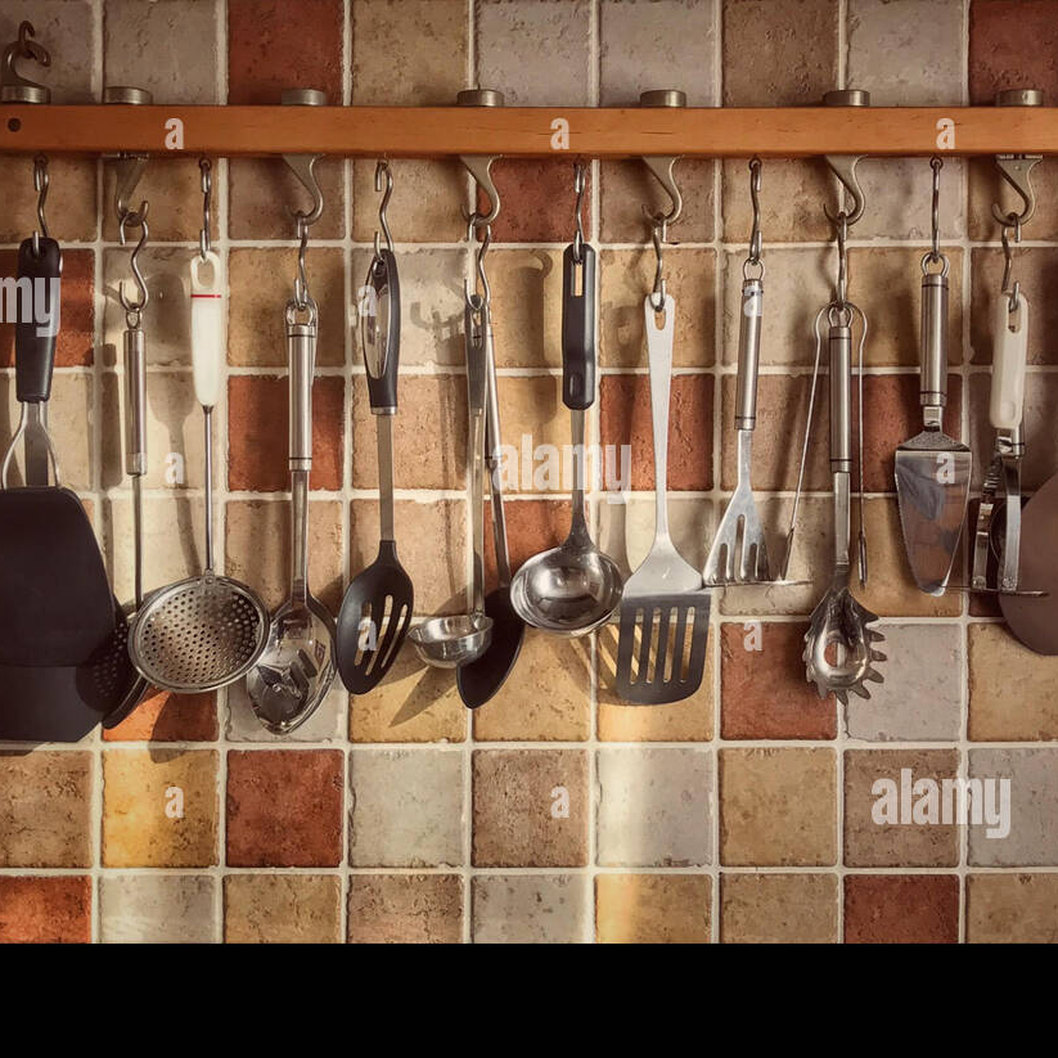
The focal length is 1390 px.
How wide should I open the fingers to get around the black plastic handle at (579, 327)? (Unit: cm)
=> About 2.7 cm.
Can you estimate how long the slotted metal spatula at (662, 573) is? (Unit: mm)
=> It comes to about 335 mm.
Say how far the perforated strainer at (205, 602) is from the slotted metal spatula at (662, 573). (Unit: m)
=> 0.373 m or so.
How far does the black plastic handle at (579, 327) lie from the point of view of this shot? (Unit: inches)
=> I'd say 43.4 in.
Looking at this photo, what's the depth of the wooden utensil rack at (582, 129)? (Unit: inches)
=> Roughly 43.5 in from the viewpoint.
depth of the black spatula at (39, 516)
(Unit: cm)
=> The depth is 111.6 cm.
